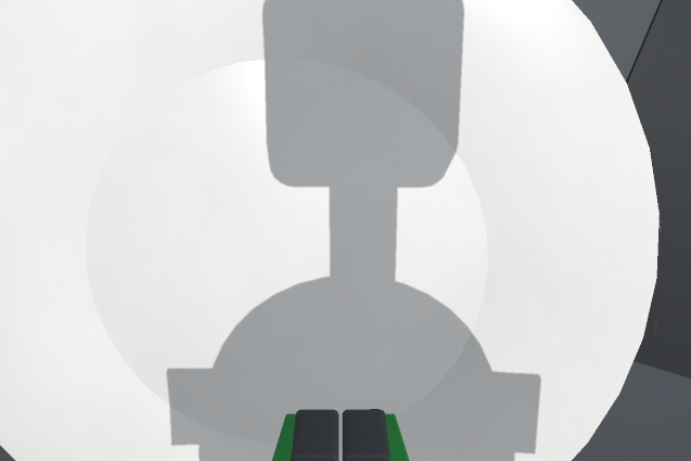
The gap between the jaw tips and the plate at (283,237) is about 10.4 cm.
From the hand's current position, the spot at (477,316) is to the right.
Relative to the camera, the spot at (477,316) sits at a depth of 24.5 cm.
